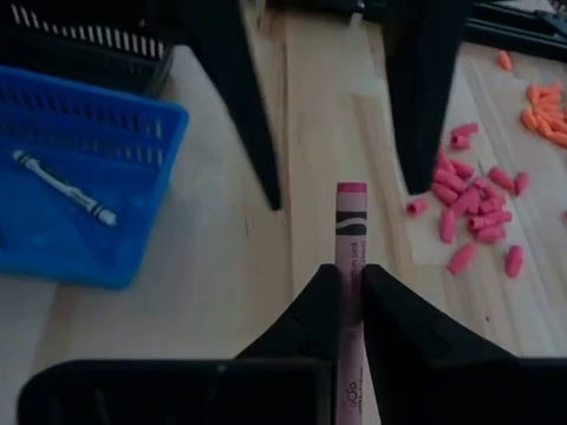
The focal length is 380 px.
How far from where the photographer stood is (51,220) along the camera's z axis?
0.810ft

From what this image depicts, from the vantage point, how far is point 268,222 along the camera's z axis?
276 mm

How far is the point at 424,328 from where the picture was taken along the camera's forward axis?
6.7cm

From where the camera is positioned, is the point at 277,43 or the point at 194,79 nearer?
the point at 194,79

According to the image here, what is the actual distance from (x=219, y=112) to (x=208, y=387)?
12.08 inches

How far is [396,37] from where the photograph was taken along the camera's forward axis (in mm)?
120

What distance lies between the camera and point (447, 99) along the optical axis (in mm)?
103

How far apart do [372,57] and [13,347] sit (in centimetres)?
38.6

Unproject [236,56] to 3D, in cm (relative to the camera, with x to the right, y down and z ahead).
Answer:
(-1.2, -4.0, 10.0)

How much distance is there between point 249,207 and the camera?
0.28 meters

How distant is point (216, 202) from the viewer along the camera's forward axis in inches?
10.91

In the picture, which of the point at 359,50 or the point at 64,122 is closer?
the point at 64,122

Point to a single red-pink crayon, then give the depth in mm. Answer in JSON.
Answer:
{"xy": [350, 255], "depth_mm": 101}

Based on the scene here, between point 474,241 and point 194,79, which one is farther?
point 194,79

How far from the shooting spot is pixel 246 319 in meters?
0.24

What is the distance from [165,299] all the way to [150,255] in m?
0.03

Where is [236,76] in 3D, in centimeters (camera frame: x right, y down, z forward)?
(-1.2, -3.5, 10.1)

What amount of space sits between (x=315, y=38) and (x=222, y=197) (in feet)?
0.74
